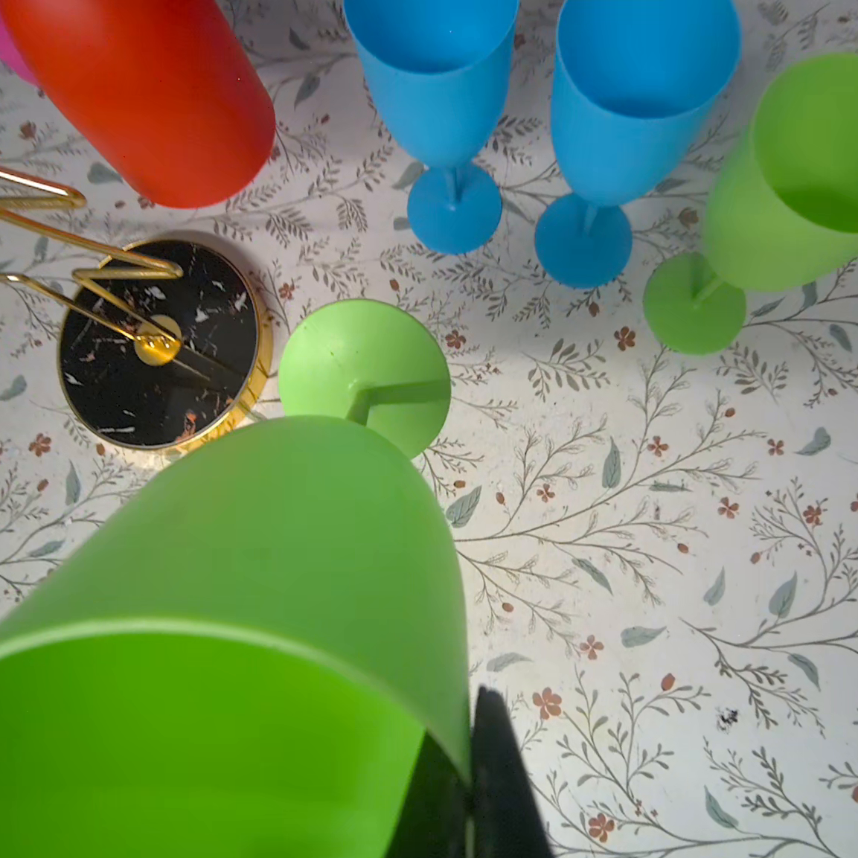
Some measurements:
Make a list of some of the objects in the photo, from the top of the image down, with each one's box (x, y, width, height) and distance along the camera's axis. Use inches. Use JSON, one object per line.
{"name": "blue plastic goblet", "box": [535, 0, 206, 289], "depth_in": 11.1}
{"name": "blue plastic goblet", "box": [345, 0, 174, 254], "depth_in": 9.8}

